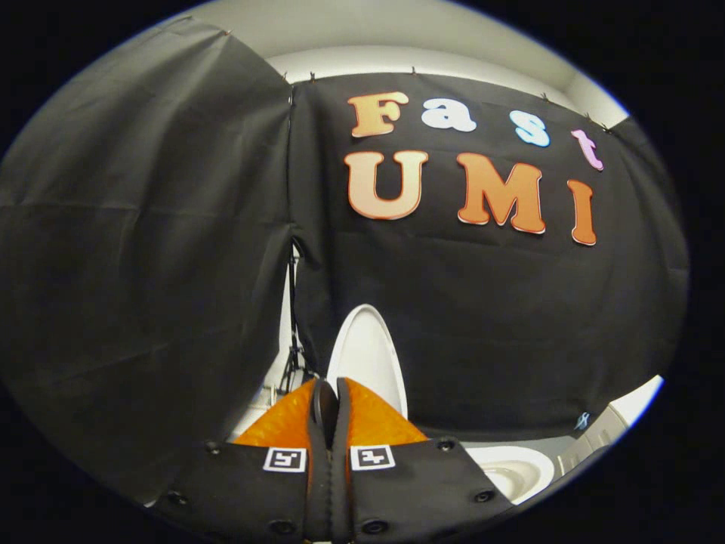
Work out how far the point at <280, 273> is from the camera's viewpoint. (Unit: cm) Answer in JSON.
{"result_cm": 107.8}
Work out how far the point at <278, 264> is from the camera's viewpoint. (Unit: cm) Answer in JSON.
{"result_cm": 104.7}
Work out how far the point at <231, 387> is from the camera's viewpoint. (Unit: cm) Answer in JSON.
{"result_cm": 74.3}
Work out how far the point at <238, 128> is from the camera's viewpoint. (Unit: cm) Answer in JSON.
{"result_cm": 73.8}
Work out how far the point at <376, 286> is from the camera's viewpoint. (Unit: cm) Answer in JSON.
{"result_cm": 106.6}
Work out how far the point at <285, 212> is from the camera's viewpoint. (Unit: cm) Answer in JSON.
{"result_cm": 109.4}
